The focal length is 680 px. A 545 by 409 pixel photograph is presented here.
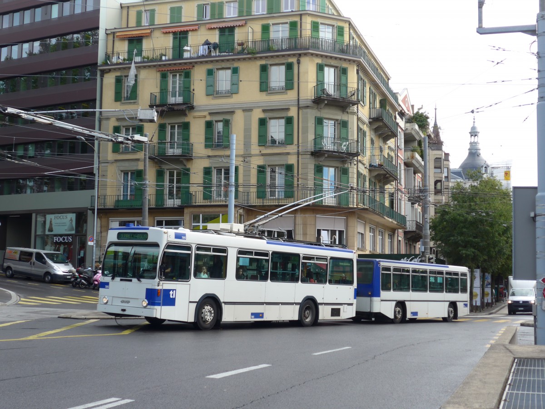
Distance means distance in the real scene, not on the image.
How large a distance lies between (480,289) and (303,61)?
21.7 meters

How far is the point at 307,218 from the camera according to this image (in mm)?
43062

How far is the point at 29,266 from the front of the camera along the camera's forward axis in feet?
147

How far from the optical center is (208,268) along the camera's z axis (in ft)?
60.0

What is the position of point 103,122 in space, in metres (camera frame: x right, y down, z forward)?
(-11.94, -5.77, 48.31)

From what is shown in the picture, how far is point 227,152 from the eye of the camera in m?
44.7

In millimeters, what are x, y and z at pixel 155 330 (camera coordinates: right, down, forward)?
(-2992, 3224, 17469)

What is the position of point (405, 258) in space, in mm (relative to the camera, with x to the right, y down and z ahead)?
(7041, 2876, 36188)

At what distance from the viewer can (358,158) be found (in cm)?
4528

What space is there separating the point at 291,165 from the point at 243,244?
78.9ft

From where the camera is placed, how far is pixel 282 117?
4416 cm

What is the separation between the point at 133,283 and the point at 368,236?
32179 millimetres

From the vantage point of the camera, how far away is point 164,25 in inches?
1879

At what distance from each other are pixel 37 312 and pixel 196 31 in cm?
2833

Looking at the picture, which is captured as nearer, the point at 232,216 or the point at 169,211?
the point at 232,216

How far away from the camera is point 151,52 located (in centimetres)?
4753

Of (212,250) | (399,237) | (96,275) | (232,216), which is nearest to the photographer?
(212,250)

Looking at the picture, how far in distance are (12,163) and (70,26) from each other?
456 inches

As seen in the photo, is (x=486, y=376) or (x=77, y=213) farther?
(x=77, y=213)

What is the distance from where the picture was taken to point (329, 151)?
4262 cm

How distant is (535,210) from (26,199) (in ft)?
155

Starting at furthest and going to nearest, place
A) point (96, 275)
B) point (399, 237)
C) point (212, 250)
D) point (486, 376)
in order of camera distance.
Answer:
1. point (399, 237)
2. point (96, 275)
3. point (212, 250)
4. point (486, 376)

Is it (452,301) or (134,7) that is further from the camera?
(134,7)
